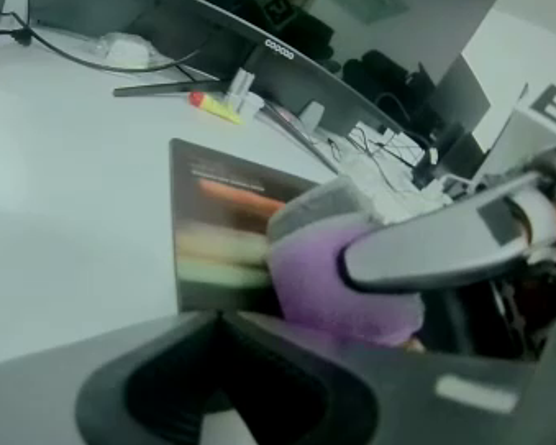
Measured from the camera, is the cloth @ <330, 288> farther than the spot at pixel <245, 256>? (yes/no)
No.
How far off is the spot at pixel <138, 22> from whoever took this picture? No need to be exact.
23 centimetres.
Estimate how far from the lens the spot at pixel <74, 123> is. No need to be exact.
14 centimetres.
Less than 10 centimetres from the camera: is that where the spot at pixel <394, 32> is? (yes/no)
No.
